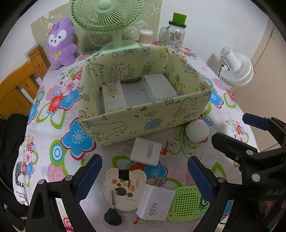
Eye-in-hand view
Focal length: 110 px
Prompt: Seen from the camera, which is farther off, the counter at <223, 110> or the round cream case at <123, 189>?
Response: the counter

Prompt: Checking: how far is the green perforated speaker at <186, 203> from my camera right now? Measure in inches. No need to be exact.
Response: 6 in

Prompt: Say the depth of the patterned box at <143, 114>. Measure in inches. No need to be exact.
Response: 5 in

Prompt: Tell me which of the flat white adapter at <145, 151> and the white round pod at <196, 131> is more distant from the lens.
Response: the white round pod

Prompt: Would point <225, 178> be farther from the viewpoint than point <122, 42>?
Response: no

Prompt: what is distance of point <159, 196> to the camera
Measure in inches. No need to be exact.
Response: 5 in

